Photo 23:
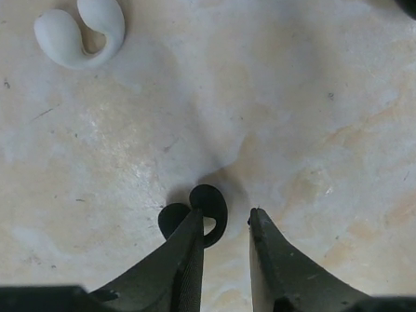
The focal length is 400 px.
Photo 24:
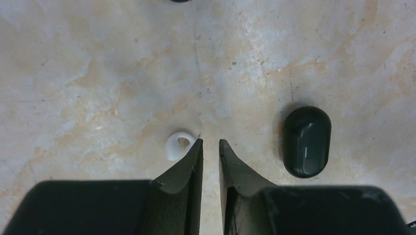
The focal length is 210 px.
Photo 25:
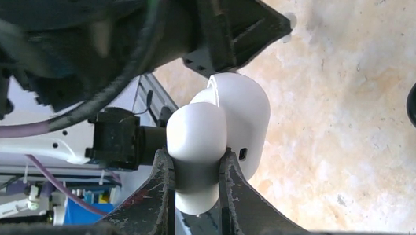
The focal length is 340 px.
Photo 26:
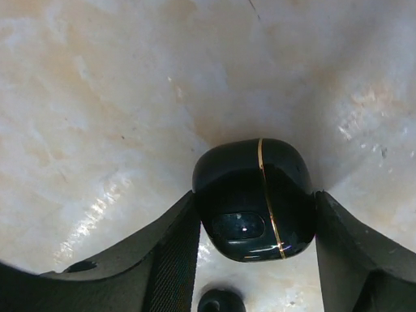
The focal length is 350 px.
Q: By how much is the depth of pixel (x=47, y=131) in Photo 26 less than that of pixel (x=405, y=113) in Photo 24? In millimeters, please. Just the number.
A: 56
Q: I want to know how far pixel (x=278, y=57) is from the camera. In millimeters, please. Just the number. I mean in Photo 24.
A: 163
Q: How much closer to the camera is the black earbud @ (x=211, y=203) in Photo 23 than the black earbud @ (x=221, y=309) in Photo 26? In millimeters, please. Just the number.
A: 24
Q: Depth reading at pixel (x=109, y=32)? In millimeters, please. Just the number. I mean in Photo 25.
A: 169
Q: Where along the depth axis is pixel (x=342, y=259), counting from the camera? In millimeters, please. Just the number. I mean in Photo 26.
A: 88
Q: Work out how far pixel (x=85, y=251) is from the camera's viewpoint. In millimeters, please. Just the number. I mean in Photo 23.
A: 174
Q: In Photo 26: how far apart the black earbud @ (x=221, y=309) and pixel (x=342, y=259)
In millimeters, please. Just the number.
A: 108
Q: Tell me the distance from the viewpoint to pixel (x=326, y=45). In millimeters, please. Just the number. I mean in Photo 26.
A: 115
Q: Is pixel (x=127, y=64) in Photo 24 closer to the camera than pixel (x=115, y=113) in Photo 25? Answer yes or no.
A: yes
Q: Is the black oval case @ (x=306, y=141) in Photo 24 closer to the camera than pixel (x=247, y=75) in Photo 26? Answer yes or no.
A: no
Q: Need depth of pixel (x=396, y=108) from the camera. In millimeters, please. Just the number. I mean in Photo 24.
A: 202
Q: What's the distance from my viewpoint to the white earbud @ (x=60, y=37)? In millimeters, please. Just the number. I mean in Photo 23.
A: 128
